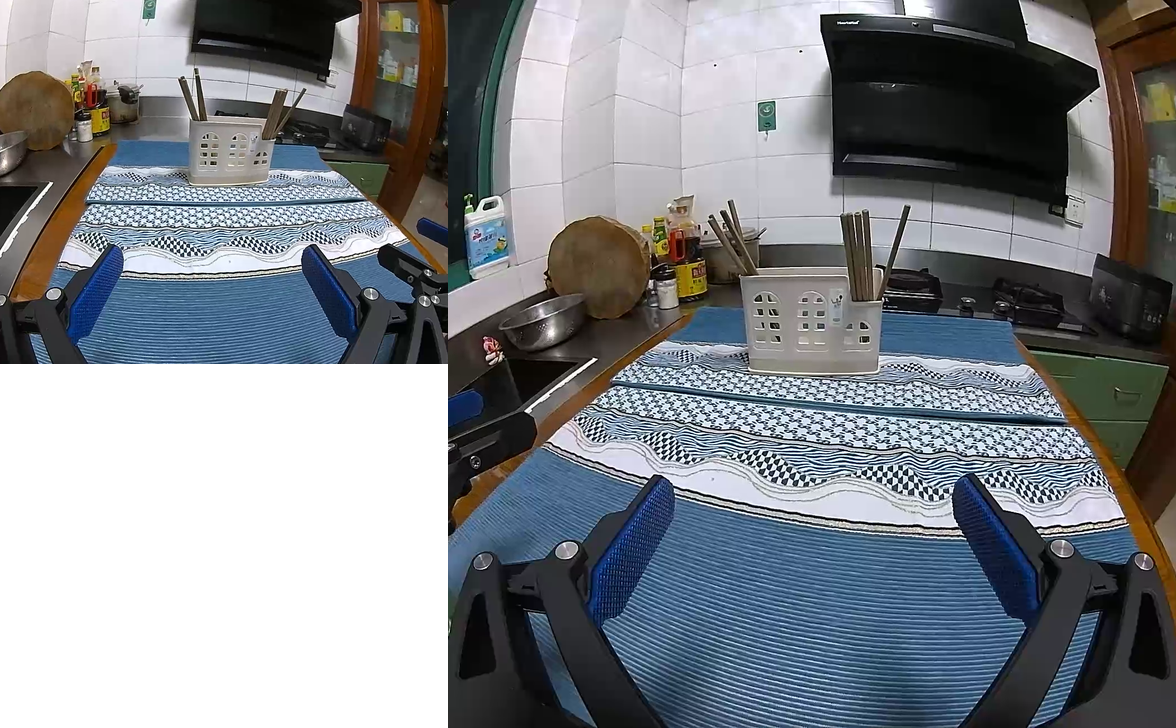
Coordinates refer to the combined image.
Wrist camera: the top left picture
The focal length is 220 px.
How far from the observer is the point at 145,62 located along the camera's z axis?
1059mm

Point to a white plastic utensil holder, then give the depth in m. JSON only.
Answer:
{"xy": [230, 152], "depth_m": 0.466}

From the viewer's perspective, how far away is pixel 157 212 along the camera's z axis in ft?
1.262

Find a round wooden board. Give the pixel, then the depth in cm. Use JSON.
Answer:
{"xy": [36, 108], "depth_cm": 55.1}

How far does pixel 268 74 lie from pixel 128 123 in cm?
86.8

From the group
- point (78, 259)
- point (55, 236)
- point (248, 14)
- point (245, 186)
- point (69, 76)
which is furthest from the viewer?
point (248, 14)

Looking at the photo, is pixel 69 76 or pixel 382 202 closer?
pixel 69 76

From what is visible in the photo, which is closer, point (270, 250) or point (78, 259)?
point (78, 259)

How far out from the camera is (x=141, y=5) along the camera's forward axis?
2.899 ft

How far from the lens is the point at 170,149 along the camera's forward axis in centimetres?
64.5

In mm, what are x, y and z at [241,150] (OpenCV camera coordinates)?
(38, -67, 472)

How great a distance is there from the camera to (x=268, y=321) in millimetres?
223

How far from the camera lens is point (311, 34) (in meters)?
1.076

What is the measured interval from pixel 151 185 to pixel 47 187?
28.7 centimetres

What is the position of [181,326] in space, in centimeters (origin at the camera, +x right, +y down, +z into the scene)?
(-4.5, 16.0, 20.7)

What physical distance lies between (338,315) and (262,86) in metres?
1.380

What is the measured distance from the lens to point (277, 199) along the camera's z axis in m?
0.466

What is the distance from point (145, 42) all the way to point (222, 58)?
17.81 inches

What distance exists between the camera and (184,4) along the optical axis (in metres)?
0.940
